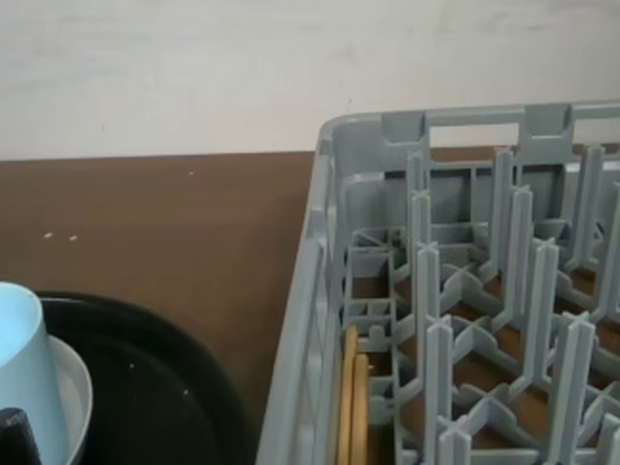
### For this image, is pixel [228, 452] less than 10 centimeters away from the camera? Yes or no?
no

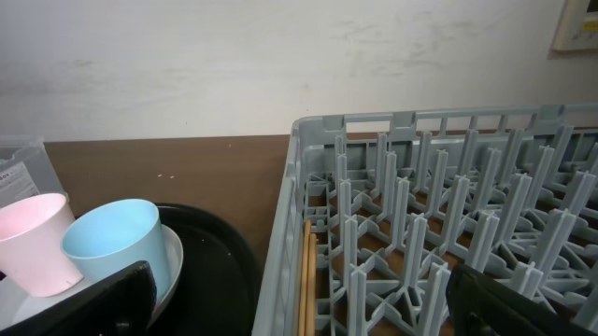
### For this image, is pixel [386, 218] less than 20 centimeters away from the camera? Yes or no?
no

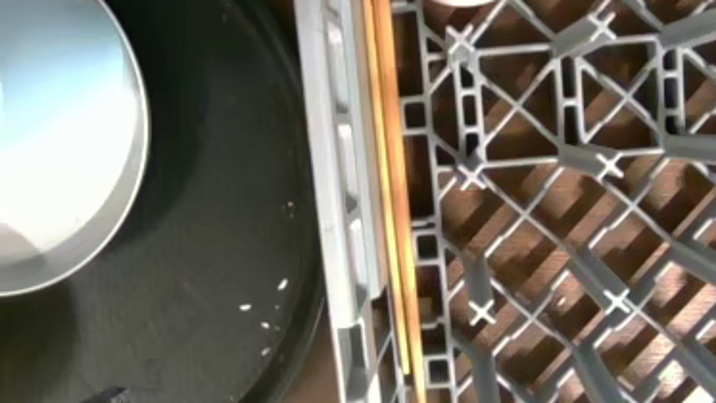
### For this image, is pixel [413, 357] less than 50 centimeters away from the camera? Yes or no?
yes

